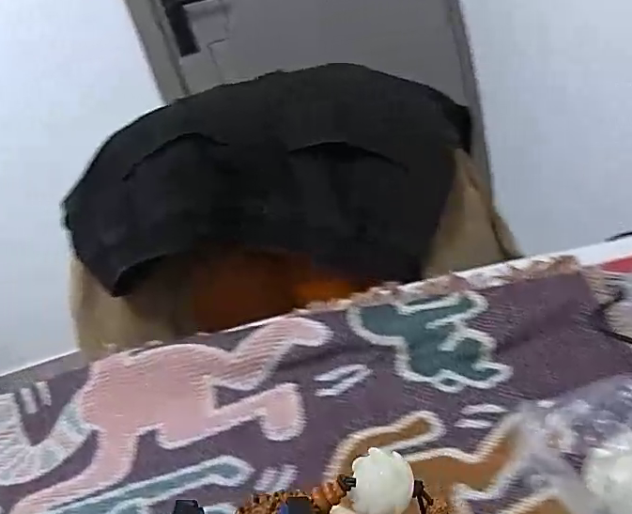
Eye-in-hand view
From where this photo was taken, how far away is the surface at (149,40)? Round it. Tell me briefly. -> Around 148 cm.
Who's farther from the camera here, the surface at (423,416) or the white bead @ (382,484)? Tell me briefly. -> It's the surface at (423,416).
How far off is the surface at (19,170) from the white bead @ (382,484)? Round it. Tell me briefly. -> That's roughly 172 cm.
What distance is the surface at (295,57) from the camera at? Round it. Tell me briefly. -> Roughly 157 cm.
